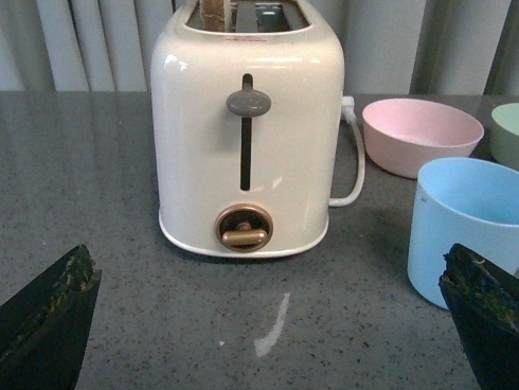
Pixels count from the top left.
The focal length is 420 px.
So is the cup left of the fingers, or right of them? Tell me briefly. Measured against the claw, the cup lies right.
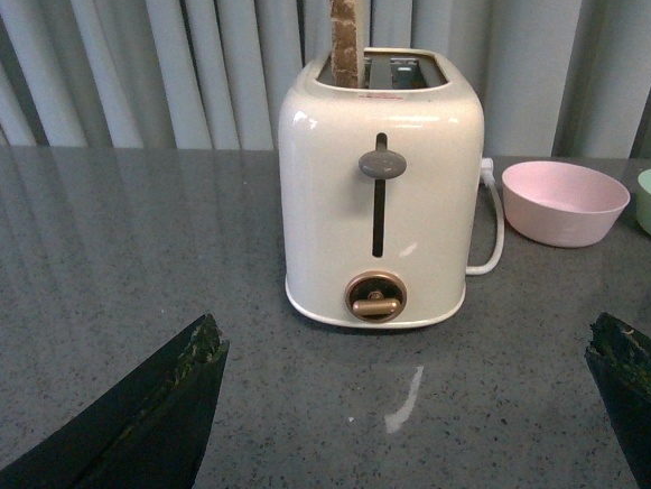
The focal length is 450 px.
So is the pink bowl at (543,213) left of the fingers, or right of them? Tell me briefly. Measured against the claw, the pink bowl lies right.
